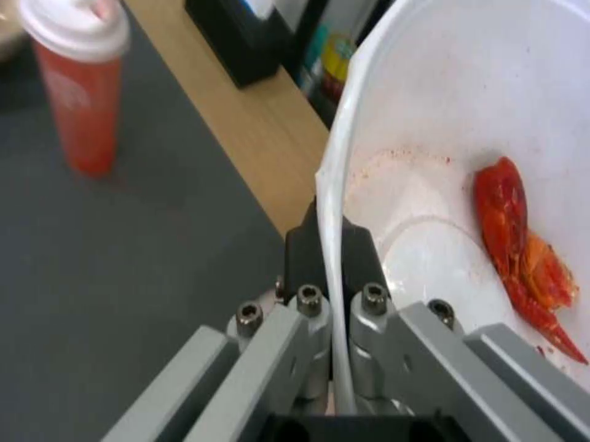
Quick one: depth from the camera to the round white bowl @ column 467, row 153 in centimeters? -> 20.3 cm
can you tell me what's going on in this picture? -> a robot gripper is holding the rim of a white container with some reddish-orange food scraps in it, over a dark surface with a lidded cup nearby.
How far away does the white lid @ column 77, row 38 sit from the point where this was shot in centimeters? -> 27.7 cm
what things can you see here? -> a gripper, a white container, red food scraps, a lidded cup, a dark surface, a wooden strip
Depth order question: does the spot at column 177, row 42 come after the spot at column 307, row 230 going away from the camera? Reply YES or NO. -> YES
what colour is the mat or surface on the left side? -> it's dark grey.
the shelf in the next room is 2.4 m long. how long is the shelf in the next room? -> 2.4 m
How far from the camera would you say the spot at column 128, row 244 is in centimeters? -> 41.0 cm
